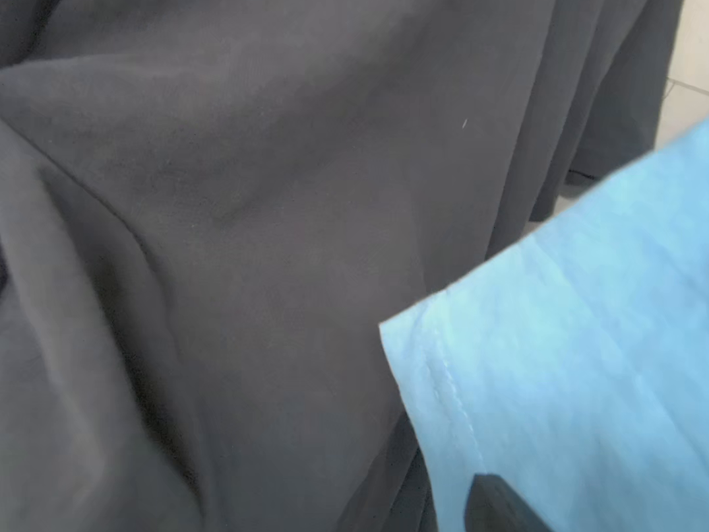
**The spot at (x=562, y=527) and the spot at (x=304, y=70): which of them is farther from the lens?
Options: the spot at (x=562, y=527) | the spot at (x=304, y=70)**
the spot at (x=304, y=70)

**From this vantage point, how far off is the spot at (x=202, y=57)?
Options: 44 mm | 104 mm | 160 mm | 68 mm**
104 mm

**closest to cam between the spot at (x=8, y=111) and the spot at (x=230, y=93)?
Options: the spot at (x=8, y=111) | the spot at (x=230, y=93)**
the spot at (x=8, y=111)

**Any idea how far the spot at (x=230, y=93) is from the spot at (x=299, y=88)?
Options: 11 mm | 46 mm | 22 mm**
22 mm

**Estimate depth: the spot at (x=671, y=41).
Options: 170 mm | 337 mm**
337 mm

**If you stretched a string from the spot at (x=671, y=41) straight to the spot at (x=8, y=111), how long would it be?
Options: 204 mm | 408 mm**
408 mm

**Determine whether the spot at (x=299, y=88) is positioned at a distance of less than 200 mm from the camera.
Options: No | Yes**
Yes

